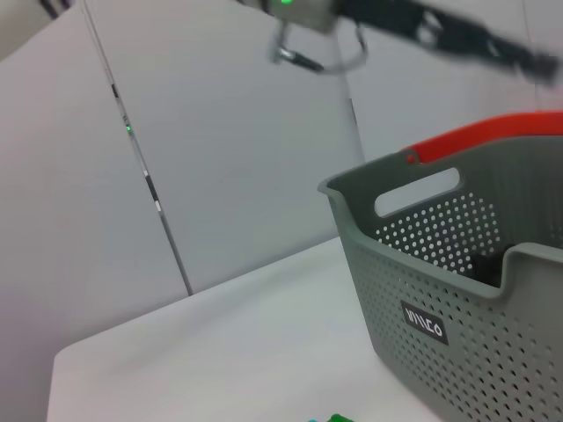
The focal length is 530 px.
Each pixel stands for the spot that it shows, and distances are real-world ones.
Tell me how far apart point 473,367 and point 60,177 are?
0.686m

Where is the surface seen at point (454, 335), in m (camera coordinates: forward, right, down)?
(0.376, 0.117, 0.086)

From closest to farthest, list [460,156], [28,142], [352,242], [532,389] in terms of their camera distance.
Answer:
[532,389] < [352,242] < [460,156] < [28,142]

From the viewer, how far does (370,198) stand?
572 millimetres

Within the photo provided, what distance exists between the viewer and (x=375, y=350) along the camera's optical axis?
55.8 cm

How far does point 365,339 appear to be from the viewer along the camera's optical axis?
0.612 metres

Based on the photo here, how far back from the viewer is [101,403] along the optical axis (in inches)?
25.83

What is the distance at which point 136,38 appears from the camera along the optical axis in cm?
81.9

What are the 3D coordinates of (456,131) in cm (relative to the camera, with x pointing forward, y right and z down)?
(59.3, 18.8, -9.0)

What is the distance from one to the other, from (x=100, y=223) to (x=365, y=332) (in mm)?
475

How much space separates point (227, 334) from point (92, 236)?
11.70 inches

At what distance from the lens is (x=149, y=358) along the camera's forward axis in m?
0.732

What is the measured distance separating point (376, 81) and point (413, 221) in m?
0.331

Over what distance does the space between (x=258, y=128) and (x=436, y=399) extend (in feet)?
1.894

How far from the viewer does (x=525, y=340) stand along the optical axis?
30.8cm

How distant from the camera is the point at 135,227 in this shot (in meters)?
0.881

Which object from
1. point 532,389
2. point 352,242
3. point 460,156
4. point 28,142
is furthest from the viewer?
point 28,142

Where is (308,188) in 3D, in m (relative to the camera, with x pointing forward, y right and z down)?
(0.957, 0.039, -0.044)

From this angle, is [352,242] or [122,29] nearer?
[352,242]

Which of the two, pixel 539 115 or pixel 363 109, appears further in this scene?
pixel 363 109

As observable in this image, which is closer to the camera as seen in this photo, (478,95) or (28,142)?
(478,95)

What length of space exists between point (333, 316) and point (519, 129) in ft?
1.026

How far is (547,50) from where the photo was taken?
54.7 cm
